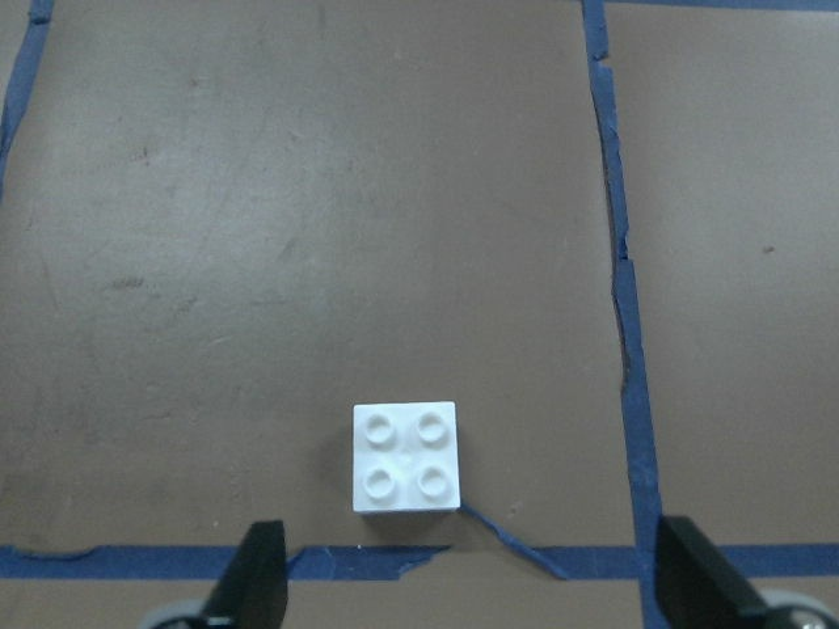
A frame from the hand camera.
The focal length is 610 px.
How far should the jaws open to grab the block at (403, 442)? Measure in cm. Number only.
3.0
